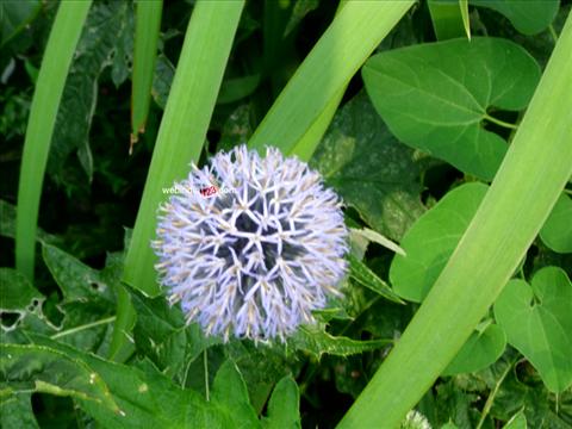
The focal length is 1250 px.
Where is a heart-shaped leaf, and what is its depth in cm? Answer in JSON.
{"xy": [452, 97], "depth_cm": 35.1}
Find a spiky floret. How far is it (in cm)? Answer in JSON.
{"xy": [250, 243], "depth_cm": 29.2}
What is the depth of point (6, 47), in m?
0.440
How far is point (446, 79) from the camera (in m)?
0.351
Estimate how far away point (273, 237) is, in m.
0.293
